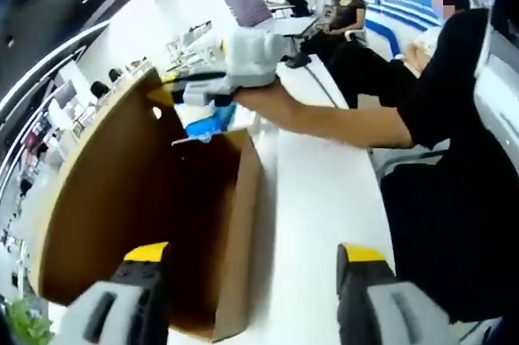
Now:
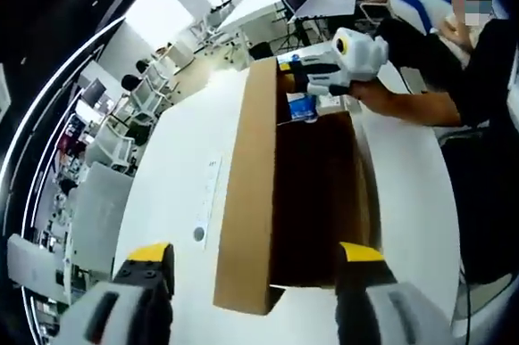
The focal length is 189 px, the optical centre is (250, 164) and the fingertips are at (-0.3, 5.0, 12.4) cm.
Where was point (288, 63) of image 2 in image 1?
[177, 74]
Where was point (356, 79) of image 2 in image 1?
[243, 85]
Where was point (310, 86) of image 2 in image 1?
[186, 95]
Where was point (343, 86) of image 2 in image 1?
[221, 92]
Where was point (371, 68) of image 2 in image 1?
[255, 66]
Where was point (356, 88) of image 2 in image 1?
[246, 96]
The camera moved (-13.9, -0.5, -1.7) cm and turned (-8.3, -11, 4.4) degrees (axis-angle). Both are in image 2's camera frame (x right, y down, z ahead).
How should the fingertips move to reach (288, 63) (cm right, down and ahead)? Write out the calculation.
Match in image 1: (177, 74)
Lens distortion: too large to triangulate
Depth ≈ 26.9 cm
Right of the camera ≈ 6.2 cm
Down from the camera ≈ -16.4 cm
Offset = (right, down, depth) − fingertips = (6.2, -16.4, 26.9) − (-0.3, 5.0, 12.4) = (6.5, -21.4, 14.5) cm
Between the fingers? no
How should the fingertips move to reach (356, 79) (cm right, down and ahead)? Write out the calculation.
Match in image 1: (243, 85)
Lens distortion: too large to triangulate
Depth ≈ 23.5 cm
Right of the camera ≈ 16.3 cm
Down from the camera ≈ -13.1 cm
Offset = (right, down, depth) − fingertips = (16.3, -13.1, 23.5) − (-0.3, 5.0, 12.4) = (16.6, -18.1, 11.1) cm
Between the fingers? no
